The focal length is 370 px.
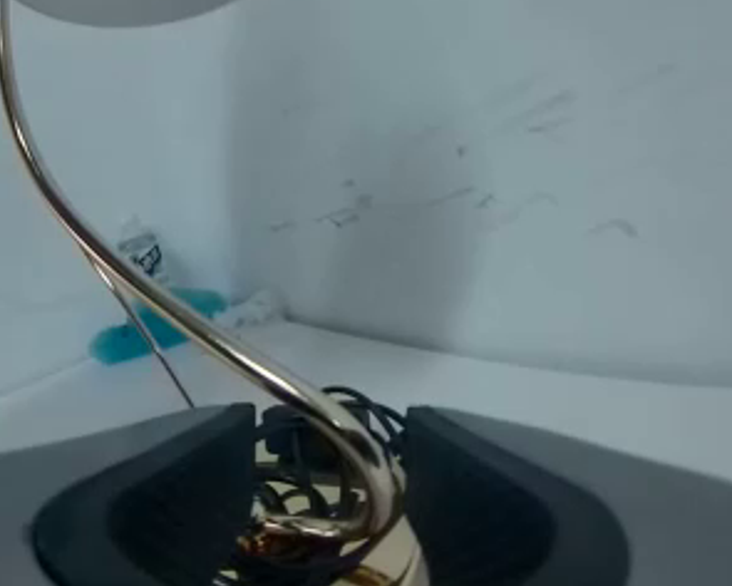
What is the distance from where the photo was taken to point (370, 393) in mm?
288

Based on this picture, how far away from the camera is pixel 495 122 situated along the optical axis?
0.220 metres

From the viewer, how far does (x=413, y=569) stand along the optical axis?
0.495 feet

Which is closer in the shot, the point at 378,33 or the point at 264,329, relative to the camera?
the point at 378,33

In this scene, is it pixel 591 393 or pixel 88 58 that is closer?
pixel 591 393

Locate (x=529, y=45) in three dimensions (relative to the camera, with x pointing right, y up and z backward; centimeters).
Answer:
(10.0, 13.9, -18.3)

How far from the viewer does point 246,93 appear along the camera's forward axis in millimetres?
359

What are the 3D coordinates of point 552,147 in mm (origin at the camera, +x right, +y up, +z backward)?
(114, 83, -205)

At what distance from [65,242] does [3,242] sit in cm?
9.4

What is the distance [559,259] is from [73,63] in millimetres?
707

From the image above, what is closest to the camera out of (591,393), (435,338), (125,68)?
(591,393)

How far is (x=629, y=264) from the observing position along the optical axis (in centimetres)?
20.5

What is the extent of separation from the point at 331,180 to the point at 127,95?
46.4 centimetres

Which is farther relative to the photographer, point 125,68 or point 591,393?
point 125,68

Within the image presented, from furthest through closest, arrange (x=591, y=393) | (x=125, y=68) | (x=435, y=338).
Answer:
(x=125, y=68), (x=435, y=338), (x=591, y=393)

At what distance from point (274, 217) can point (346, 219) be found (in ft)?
0.373

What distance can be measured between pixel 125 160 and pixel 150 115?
0.085m

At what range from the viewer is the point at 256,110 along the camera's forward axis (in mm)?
360

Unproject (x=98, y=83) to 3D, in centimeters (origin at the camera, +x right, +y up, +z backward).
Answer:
(-43.4, 33.2, -45.3)

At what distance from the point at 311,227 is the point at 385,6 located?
221 millimetres

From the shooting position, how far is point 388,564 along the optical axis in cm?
15.6

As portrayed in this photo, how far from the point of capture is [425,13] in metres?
0.209

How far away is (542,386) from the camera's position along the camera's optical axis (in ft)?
0.801
